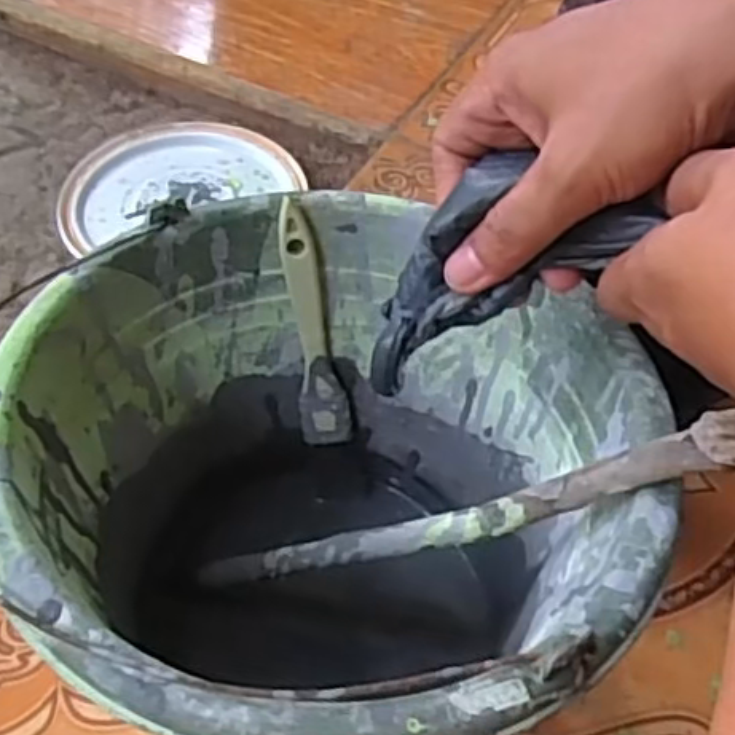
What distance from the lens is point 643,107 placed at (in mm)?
275

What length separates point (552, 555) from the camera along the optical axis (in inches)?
15.51

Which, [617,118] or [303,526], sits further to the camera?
[303,526]

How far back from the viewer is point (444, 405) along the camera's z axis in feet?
1.52

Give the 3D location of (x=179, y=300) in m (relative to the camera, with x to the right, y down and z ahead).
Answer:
(-0.085, -0.030, 0.425)

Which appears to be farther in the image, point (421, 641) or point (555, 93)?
point (421, 641)

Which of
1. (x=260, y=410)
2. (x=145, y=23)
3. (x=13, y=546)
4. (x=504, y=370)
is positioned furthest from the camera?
(x=145, y=23)

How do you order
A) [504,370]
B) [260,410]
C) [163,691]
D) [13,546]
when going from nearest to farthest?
[163,691] → [13,546] → [504,370] → [260,410]

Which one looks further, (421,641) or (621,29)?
(421,641)

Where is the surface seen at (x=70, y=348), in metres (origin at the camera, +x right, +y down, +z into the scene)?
(-0.120, -0.008, 0.381)

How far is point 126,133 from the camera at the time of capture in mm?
742

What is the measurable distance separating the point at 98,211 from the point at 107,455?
328mm

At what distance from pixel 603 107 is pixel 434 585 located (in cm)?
26.5

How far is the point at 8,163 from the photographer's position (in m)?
0.72

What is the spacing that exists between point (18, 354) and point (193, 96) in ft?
1.59

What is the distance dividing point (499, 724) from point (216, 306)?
0.766ft

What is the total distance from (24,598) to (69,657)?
24mm

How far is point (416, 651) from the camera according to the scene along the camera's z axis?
455 millimetres

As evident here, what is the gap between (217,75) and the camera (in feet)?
2.54

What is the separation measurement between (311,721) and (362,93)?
59.8 cm

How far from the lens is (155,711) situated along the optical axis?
26.7 cm

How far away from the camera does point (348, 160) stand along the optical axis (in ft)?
2.41

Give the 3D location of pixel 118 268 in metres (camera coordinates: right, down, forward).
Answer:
(-0.104, -0.041, 0.395)
